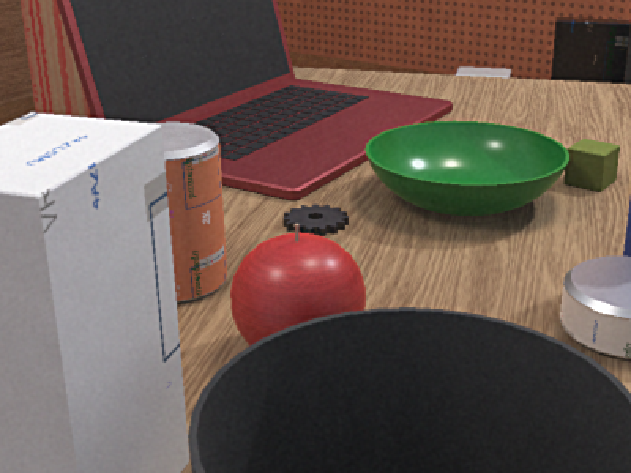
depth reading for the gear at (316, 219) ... 741 millimetres
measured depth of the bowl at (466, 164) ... 845 millimetres
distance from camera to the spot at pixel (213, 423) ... 364 millimetres
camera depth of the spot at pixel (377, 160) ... 802 millimetres
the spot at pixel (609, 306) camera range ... 540 millimetres
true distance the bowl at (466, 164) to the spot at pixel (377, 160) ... 96 millimetres
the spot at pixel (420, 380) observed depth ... 427 millimetres
